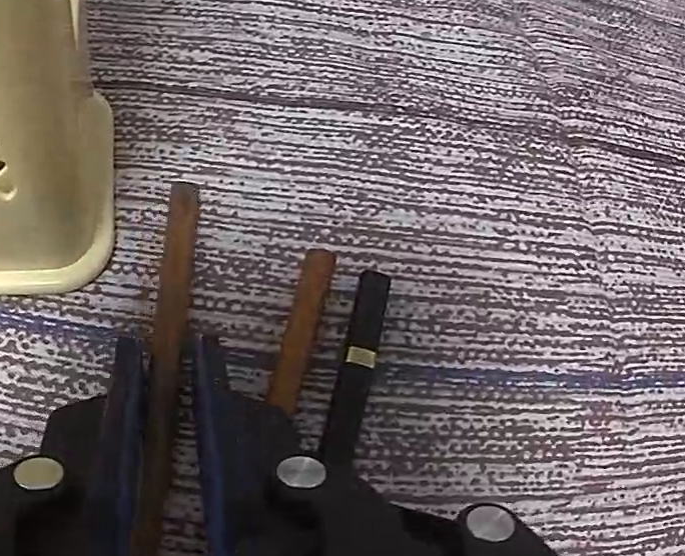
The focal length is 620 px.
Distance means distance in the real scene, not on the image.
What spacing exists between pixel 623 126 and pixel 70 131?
175mm

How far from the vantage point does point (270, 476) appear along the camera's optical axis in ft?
0.28

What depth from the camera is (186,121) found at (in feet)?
0.52

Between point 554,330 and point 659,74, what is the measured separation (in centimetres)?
13.2

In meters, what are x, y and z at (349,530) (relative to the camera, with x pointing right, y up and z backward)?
(0.002, -0.032, -0.075)

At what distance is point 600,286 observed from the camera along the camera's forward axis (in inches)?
6.33

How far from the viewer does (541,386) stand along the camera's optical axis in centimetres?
14.4

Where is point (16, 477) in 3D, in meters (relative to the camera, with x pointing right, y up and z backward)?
(-0.042, -0.029, -0.072)

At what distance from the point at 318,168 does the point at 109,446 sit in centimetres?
9.6

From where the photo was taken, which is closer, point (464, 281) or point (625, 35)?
point (464, 281)

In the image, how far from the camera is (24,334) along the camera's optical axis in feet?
0.40

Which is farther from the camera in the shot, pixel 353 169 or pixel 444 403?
pixel 353 169

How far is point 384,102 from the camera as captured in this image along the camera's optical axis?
6.89 inches

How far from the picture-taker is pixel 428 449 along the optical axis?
0.13 m

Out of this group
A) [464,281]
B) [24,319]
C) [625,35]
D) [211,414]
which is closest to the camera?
[211,414]

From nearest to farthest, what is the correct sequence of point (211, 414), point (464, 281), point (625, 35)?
point (211, 414)
point (464, 281)
point (625, 35)

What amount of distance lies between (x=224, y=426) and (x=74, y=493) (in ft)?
0.09

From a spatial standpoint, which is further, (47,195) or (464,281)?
(464,281)

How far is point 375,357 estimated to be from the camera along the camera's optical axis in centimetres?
13.3

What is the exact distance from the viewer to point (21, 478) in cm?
7.2

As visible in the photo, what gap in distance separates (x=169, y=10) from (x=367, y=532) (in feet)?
0.55

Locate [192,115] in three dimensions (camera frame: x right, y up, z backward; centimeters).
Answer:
(-4.0, 4.4, -16.0)
